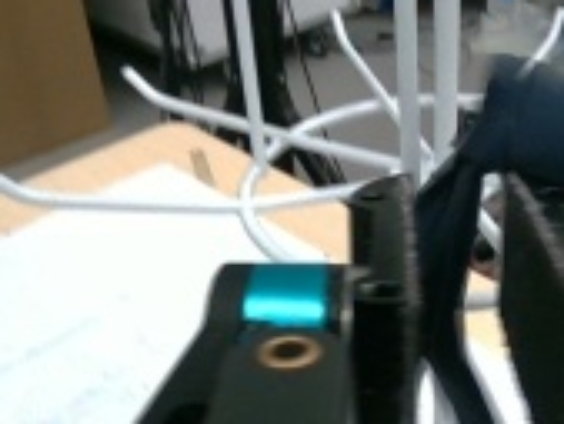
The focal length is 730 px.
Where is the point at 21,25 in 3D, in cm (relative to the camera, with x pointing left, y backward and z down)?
(64.1, -191.7, -46.9)

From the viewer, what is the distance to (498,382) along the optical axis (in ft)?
1.218

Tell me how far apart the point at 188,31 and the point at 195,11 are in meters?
0.057

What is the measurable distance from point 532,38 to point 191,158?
6.827ft

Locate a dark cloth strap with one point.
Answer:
(545,145)

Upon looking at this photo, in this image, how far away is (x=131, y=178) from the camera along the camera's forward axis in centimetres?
60.5

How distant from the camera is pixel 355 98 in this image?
87.23 inches

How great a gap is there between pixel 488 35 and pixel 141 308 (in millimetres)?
2257

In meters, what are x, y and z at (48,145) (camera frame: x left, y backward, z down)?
(0.629, -2.093, -0.183)

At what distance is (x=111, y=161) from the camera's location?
0.643 m

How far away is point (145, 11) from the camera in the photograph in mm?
2318

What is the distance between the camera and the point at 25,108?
2013 millimetres

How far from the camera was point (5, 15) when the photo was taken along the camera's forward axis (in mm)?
1881

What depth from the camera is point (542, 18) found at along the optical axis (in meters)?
2.553

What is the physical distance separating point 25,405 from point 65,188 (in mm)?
243

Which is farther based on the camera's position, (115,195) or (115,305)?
(115,195)
